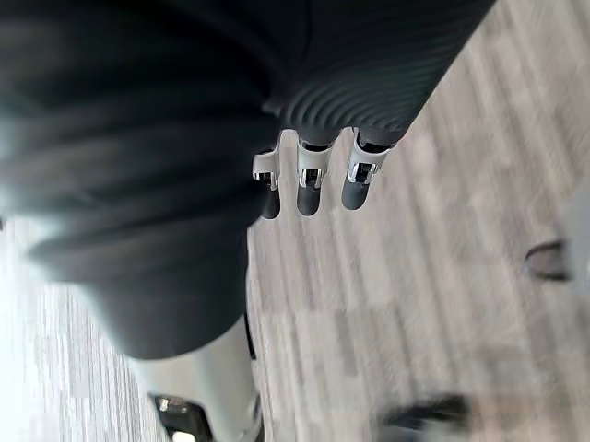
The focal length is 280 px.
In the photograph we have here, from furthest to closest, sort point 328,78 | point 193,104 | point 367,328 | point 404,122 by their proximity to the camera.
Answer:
point 367,328
point 404,122
point 328,78
point 193,104

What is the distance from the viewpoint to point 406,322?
578mm

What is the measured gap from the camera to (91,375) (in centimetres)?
119.7

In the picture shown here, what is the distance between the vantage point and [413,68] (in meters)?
0.07

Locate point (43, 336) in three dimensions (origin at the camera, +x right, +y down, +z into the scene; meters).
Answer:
(-1.295, 0.549, 1.465)

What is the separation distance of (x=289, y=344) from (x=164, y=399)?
0.72m

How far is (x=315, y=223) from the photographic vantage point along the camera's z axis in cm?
70.5

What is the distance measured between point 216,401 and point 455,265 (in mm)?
586

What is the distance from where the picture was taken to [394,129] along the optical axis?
0.09 metres

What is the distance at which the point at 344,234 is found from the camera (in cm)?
66.3

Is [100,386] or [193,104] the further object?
[100,386]

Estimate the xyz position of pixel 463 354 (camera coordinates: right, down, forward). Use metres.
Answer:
(0.330, 0.228, 0.523)

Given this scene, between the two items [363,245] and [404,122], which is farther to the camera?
[363,245]

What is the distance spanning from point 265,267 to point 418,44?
738 mm

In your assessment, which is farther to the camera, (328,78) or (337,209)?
(337,209)

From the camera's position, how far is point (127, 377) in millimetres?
1065

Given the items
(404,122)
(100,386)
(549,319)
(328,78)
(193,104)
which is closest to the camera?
(193,104)

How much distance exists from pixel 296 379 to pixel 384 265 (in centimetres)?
37.3

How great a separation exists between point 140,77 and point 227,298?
4.4 centimetres

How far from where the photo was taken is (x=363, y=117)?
0.272 ft

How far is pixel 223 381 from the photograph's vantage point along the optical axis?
6.4 cm

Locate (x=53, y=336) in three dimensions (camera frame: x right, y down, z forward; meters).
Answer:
(-1.185, 0.524, 1.402)

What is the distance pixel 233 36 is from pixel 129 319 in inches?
2.16
